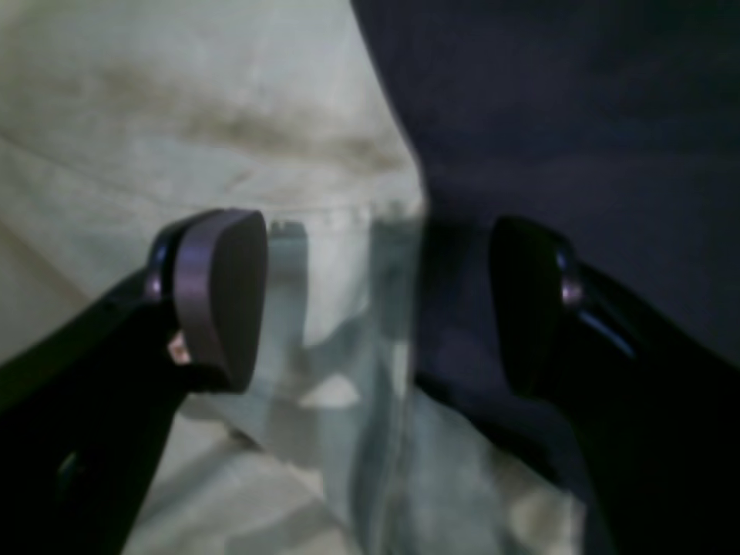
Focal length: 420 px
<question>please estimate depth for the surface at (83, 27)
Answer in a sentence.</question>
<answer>It's roughly 14.1 cm from the lens.</answer>
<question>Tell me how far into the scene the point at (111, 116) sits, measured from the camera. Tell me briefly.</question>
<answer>Roughly 14.9 cm.</answer>
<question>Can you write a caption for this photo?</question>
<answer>A gripper's two dark fingers reach toward a pale, rumpled piece of fabric beside a dark surface.</answer>
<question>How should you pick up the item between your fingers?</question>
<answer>Pinch an edge or fold, then lift gently.</answer>
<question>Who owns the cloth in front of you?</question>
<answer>Can't tell from the photo.</answer>
